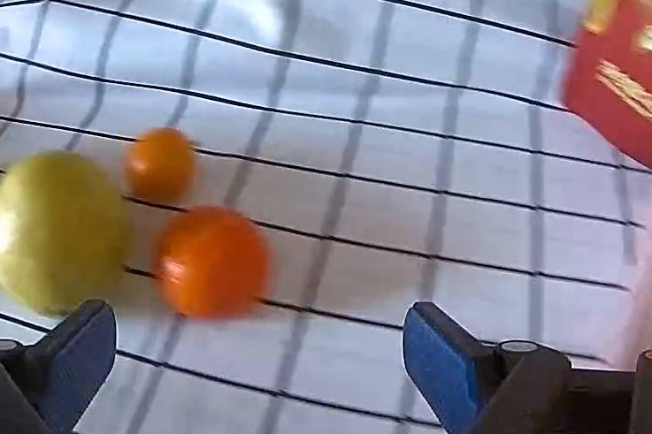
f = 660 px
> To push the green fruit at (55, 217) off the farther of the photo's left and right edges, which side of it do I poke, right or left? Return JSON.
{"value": "left"}
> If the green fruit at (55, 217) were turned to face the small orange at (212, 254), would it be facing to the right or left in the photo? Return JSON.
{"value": "right"}
